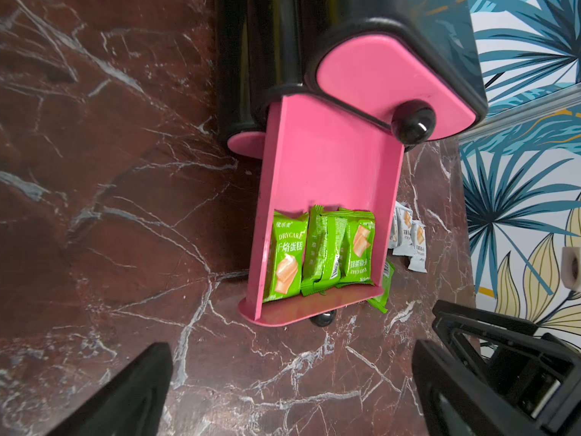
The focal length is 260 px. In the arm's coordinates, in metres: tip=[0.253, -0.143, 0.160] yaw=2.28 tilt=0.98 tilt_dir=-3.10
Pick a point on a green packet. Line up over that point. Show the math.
Green packet: pixel (288, 239)
Going straight down, the gripper lands at: (165, 311)
Gap right in the image ≈ 0.075 m
Gap up in the image ≈ 0.053 m
Image right, in the arm's axes = (cos(yaw), sin(yaw)) = (cos(2.28), sin(2.28)) = (-0.651, 0.759)
Image up, in the arm's axes = (-sin(yaw), cos(yaw)) = (-0.759, -0.651)
Move = gap right · image right + gap up · image up = 0.075 · (-0.651, 0.759) + 0.053 · (-0.759, -0.651) = (-0.089, 0.022) m
New position = tip + move = (0.253, -0.143) + (-0.089, 0.022) = (0.164, -0.121) m
Length of the move = √((-0.089)² + 0.022²) = 0.092 m
Already lined up (within 0.02 m)? 0.092 ≥ 0.02, so no
